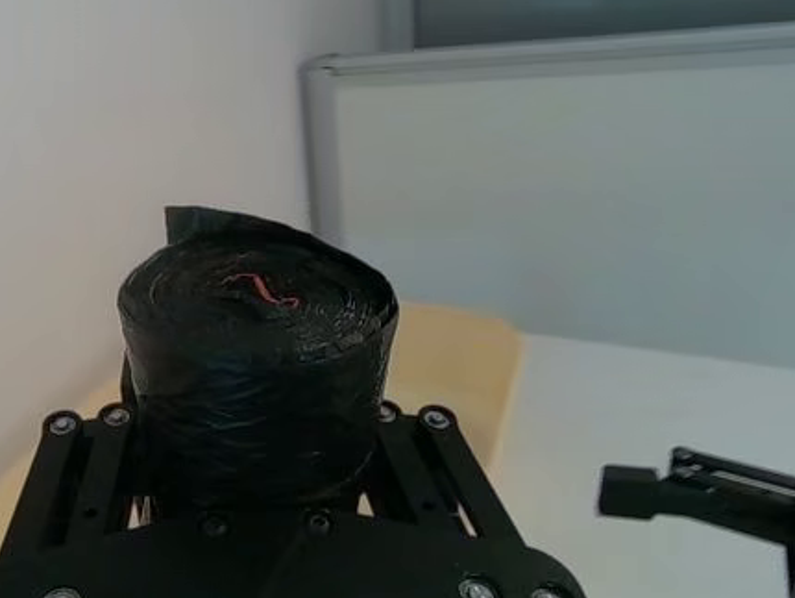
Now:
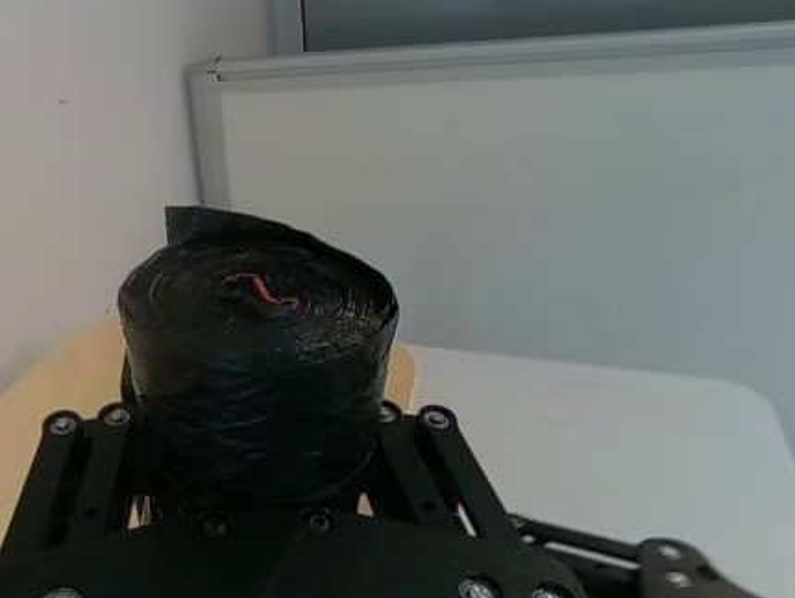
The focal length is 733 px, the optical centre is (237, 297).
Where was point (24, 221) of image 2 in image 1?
[156, 203]
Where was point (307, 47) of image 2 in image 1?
[419, 43]
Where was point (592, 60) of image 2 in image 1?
[714, 53]
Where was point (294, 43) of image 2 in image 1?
[406, 40]
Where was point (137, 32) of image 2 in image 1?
[259, 30]
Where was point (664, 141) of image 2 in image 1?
[790, 135]
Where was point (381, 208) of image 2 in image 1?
[489, 200]
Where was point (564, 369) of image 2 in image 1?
[672, 360]
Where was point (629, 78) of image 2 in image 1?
[754, 71]
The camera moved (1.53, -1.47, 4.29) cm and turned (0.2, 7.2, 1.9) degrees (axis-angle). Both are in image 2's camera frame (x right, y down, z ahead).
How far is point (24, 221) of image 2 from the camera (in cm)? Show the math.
Same point in image 1: (156, 203)
Lens distortion: small
Corrected for the turn = (156, 203) rotated by (-0.2, -7.2, -1.9) degrees = (58, 208)
Parallax in x = 58 - 24 = 34 px
Pixels from centre = 58 - 237 = -179 px
Depth = (focal length · move right - pixels from centre · move ahead) / parallax = (733 · 1.53 - (-179) · 4.29) / 34 = (1121.49 - (-767.91)) / 34 = 1889.4 / 34 = 55.6 cm
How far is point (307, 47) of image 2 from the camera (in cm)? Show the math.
Same point in image 1: (419, 43)
Lens distortion: small
Corrected for the turn = (419, 43) rotated by (-0.2, -7.2, -1.9) degrees = (315, 47)
Parallax in x = 315 - 307 = 8 px, too small to triangulate
Depth ≈ 106.2 cm
